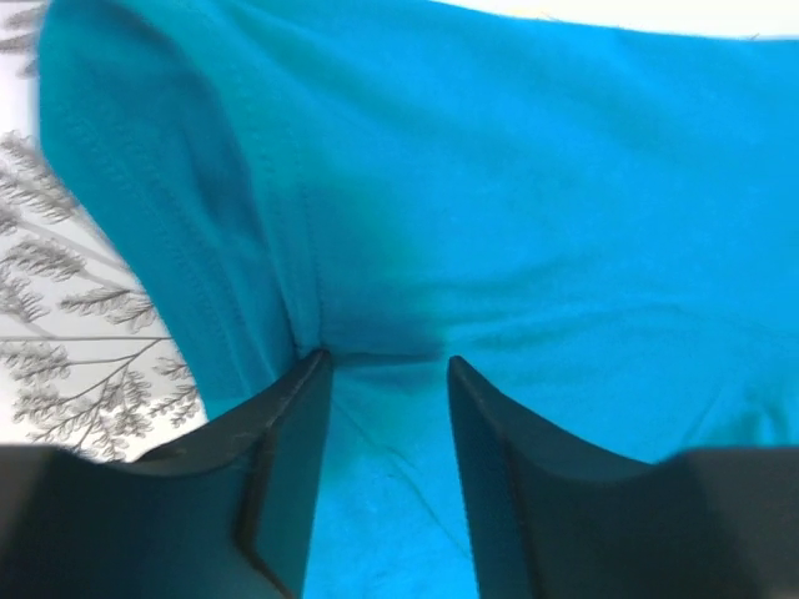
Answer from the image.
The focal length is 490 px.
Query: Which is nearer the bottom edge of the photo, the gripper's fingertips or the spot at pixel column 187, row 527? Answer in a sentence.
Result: The spot at pixel column 187, row 527 is closer to the bottom edge than the gripper's fingertips.
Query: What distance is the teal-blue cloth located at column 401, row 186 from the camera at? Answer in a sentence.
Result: The estimated depth of the teal-blue cloth located at column 401, row 186 from the camera is 13.3 cm.
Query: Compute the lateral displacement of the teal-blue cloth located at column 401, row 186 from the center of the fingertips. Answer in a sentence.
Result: In the left-right direction, the teal-blue cloth located at column 401, row 186 is displaced from the claw by 0.4 cm right.
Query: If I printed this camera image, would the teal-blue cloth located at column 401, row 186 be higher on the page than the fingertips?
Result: Yes.
